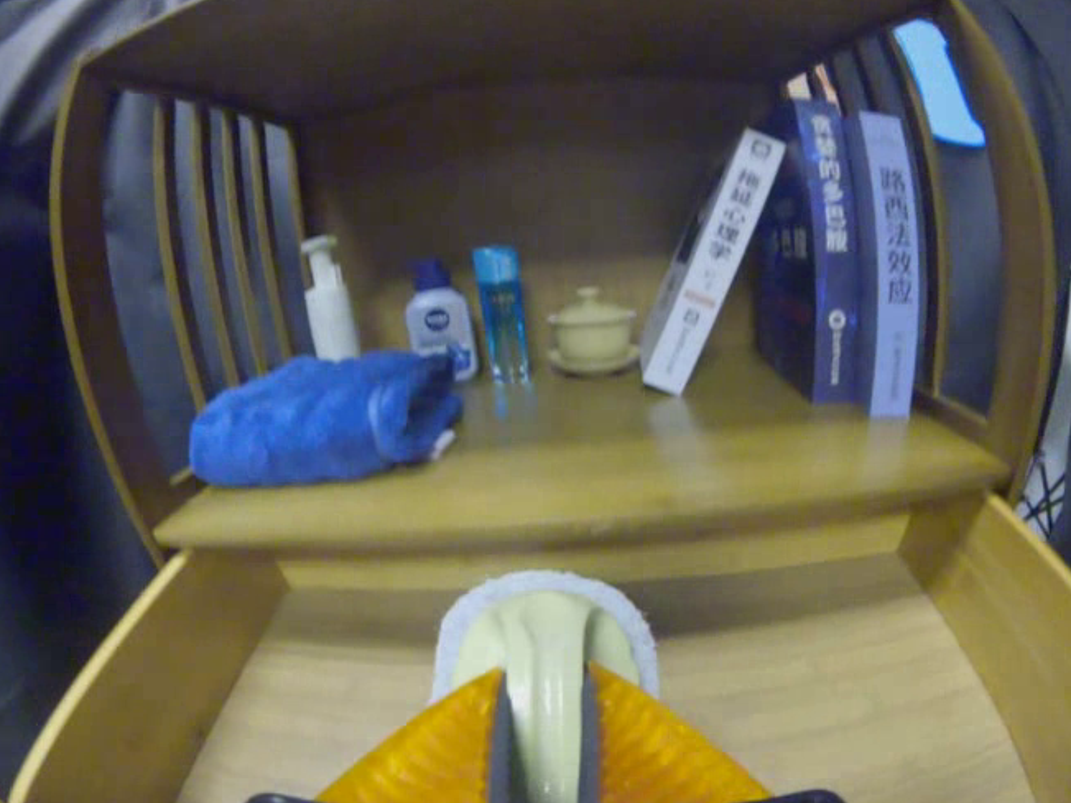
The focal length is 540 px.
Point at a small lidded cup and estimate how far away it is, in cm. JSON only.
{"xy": [591, 331], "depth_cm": 44.5}
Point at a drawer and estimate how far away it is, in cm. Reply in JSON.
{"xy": [143, 705], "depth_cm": 20.9}
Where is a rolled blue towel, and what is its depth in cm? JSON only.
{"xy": [321, 420], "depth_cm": 29.3}
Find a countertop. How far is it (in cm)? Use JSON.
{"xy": [637, 474], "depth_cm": 29.3}
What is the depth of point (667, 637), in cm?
32.0
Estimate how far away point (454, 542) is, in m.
0.259
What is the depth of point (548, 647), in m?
0.141
